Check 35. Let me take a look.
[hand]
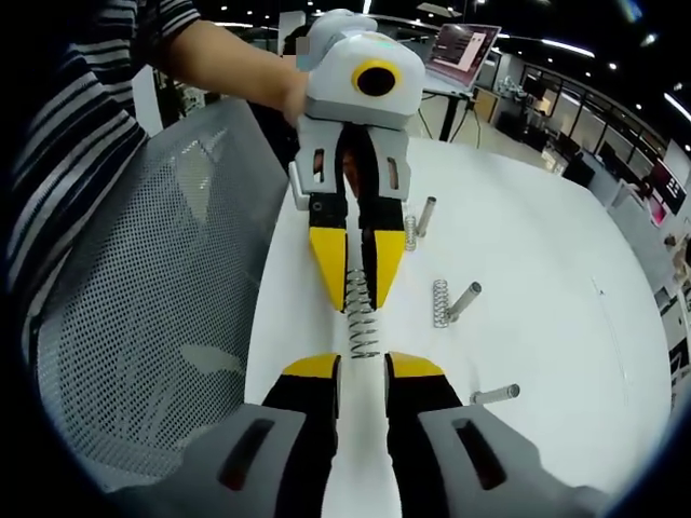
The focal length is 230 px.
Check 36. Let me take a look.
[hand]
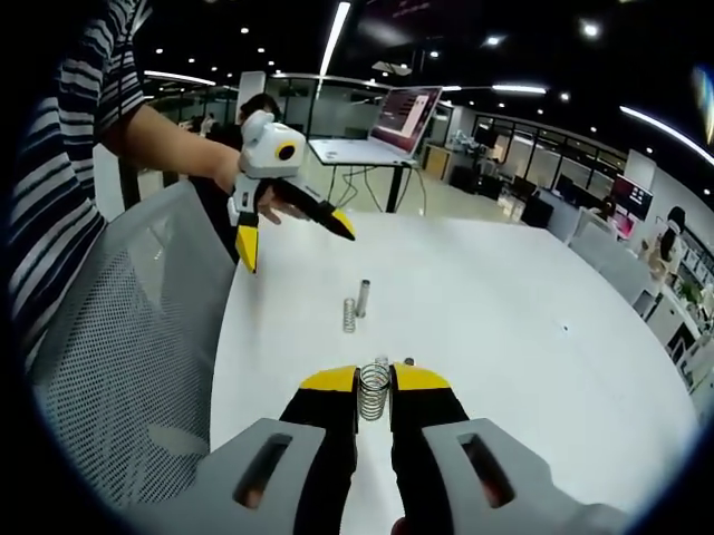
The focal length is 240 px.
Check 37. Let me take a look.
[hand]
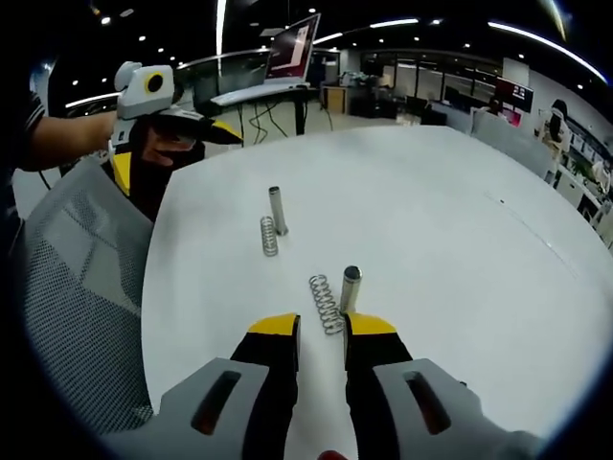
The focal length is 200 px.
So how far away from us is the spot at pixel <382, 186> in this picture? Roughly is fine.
approximately 307 millimetres

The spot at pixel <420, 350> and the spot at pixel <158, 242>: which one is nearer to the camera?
the spot at pixel <420, 350>

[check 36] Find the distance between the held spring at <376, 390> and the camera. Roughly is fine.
approximately 112 millimetres

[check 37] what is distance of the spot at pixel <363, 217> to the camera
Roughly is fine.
approximately 248 millimetres

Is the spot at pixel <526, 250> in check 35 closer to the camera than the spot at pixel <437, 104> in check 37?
yes

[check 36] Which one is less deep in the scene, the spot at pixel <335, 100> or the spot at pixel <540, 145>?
the spot at pixel <540, 145>

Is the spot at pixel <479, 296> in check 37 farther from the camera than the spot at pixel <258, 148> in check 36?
no

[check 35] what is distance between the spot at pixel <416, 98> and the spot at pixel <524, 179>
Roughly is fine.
approximately 563 millimetres

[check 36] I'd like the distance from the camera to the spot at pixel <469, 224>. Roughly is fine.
approximately 718 millimetres

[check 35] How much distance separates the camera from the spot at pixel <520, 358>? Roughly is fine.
approximately 182 millimetres

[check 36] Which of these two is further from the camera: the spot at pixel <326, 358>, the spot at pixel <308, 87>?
the spot at pixel <308, 87>

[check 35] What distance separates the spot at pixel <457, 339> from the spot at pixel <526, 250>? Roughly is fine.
approximately 216 millimetres

